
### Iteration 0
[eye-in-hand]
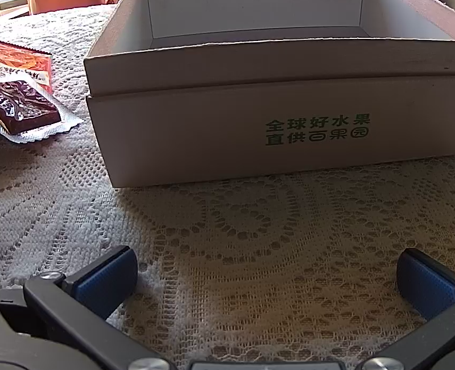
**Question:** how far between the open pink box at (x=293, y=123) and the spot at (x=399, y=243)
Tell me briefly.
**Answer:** Looks like 0.070 meters.

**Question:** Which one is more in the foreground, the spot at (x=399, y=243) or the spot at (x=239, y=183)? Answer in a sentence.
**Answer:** The spot at (x=399, y=243) sits closer.


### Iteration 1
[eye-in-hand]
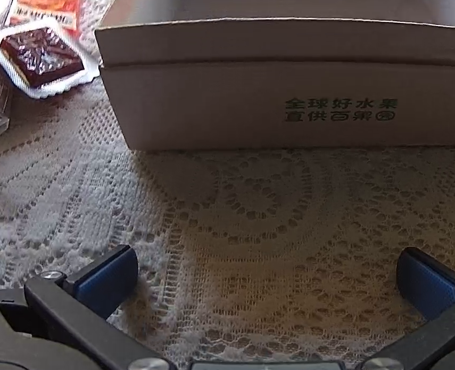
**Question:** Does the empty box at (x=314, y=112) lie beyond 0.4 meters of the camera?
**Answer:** no

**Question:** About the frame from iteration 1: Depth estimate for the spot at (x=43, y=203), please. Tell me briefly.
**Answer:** 0.180 meters, roughly.


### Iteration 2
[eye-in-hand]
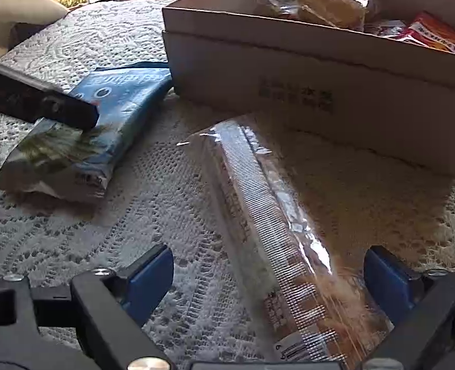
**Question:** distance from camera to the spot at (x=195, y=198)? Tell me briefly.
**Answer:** About 0.208 meters from the camera.

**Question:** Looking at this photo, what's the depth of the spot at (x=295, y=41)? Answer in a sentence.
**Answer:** Its depth is about 0.198 meters.


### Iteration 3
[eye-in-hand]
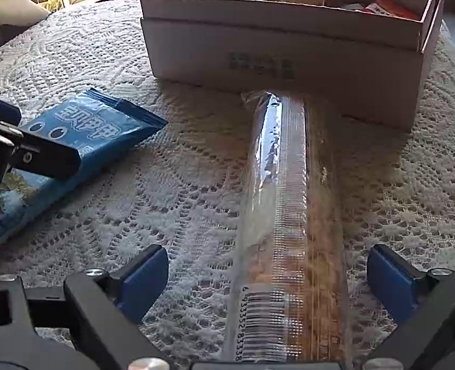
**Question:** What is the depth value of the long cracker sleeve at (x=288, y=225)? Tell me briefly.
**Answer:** 0.130 meters, roughly.

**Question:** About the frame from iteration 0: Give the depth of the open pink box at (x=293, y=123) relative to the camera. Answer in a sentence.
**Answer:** I'd say 0.174 meters.

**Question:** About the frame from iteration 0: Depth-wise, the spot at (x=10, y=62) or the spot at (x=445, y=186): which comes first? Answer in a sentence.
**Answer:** Pretty sure it's the spot at (x=445, y=186).

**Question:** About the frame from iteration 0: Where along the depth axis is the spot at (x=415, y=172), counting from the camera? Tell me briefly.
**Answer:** Looks like 0.189 meters.

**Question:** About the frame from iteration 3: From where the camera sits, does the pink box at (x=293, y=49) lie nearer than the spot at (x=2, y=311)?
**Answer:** no

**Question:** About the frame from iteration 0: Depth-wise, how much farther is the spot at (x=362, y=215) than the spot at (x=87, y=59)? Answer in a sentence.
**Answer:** The gap is 0.023 meters.

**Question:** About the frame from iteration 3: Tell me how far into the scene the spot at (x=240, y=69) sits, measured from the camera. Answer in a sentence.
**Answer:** The camera is 0.255 meters from the spot at (x=240, y=69).

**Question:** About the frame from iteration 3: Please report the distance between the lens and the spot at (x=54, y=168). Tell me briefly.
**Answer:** Roughly 0.187 meters from the viewpoint.

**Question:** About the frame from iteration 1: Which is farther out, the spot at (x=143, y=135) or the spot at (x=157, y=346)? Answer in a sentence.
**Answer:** My answer is the spot at (x=143, y=135).

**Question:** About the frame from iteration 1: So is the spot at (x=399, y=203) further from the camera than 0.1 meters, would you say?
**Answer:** yes

